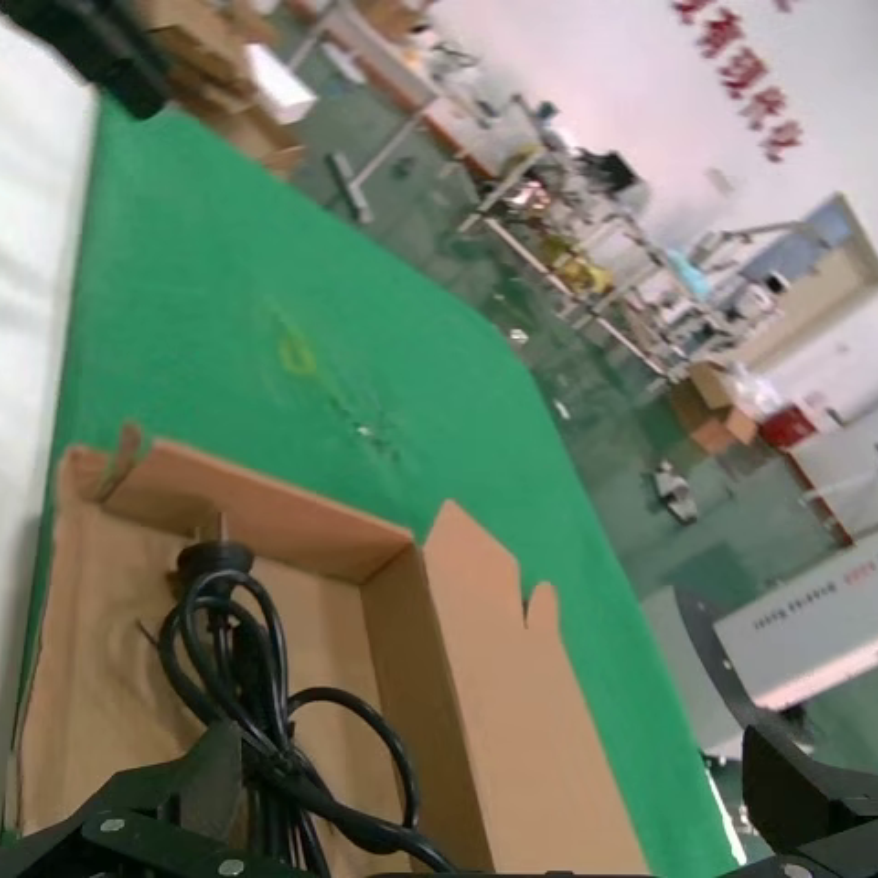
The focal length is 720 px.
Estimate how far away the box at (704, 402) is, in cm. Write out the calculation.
Real span ≈ 59.5 cm
Edge pixels: (688, 377), (731, 443)
Apparent span = √((731 − 688)² + (443 − 377)²) = 79 px
Distance from the camera = focal length × real span / apparent span = 720 × 59.5 / 79 = 542.3 cm
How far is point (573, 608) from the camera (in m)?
0.65
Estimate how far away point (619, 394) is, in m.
4.65
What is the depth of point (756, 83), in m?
5.29
